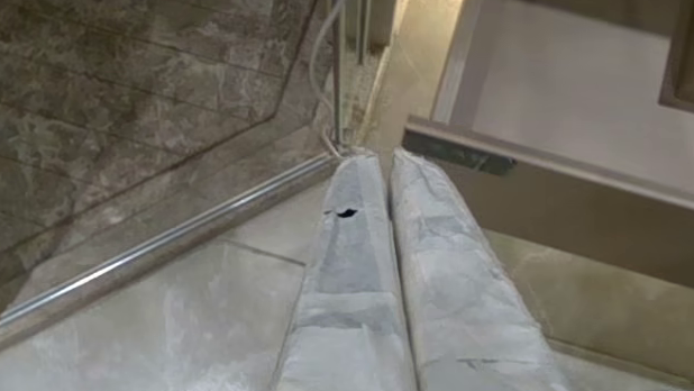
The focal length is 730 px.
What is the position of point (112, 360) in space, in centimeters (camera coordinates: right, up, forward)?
(-32.6, -22.8, 98.6)

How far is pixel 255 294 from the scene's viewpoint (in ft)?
3.351

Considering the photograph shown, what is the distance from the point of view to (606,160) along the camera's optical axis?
2.711ft

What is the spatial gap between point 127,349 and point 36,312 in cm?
13.2

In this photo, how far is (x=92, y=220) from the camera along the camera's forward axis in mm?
1021

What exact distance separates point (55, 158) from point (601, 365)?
836 millimetres

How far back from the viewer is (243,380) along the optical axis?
991 mm

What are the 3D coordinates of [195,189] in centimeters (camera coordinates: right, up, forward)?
(-22.0, 0.9, 104.0)

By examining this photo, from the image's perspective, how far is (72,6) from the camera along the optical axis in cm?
111.0

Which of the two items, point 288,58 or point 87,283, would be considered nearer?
point 87,283

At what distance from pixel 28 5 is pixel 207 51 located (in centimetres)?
28.9

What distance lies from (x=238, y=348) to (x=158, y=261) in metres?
0.168

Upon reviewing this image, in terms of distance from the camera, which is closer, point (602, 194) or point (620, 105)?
point (602, 194)

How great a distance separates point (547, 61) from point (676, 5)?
0.568 feet

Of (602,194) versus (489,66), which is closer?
(602,194)

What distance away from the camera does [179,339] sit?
0.999 meters

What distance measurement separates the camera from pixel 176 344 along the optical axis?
99.7cm

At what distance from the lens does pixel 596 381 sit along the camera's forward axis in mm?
1023

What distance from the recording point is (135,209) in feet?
3.375

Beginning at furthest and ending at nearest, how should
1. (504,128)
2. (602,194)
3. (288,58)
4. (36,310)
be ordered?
(288,58) → (36,310) → (504,128) → (602,194)

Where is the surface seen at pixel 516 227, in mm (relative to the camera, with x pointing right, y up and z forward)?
(187, -36, 815)

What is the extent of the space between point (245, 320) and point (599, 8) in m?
0.611

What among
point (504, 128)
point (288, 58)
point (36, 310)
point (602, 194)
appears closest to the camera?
point (602, 194)
